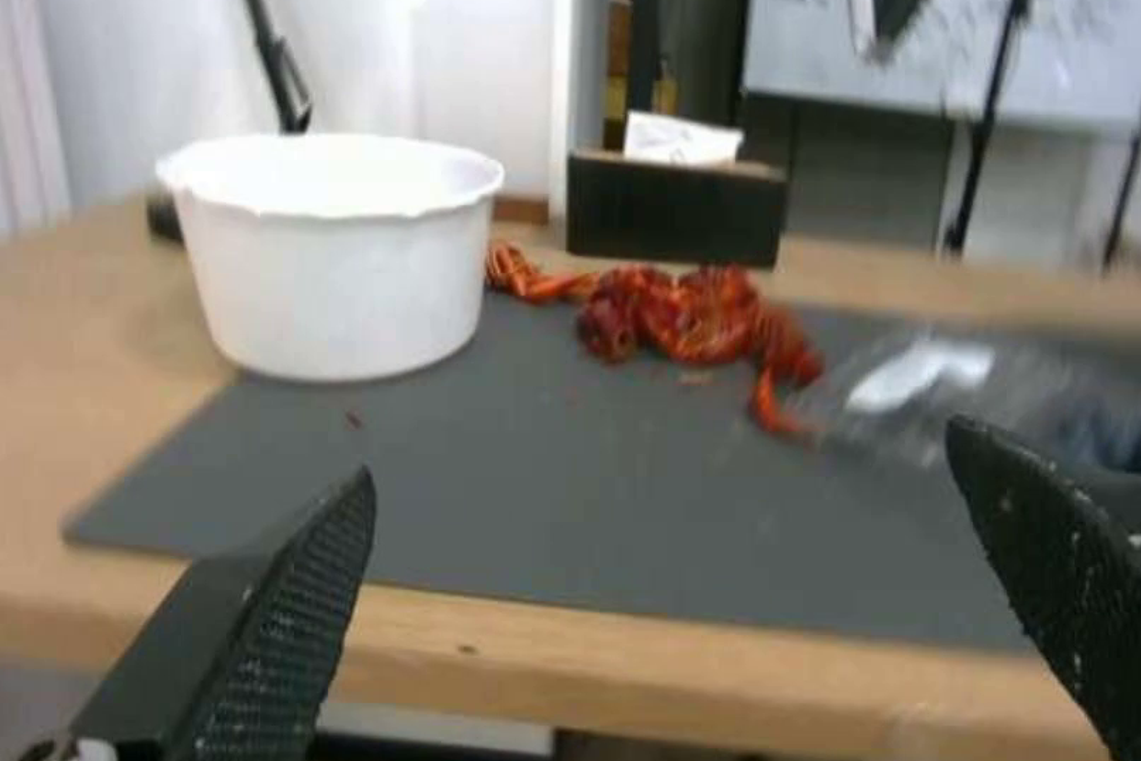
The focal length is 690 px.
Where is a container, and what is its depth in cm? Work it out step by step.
Pixel: (338, 246)
Edge pixels: (190, 258), (484, 258)
Size in pixels = 484 − 190 = 294 px
Physical size ≈ 18.1 cm
Depth = focal length × physical size ÷ size in pixels = 690 × 18.1 ÷ 294 = 42.5 cm
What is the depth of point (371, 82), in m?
0.843
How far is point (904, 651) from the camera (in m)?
0.288
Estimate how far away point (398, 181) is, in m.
0.588
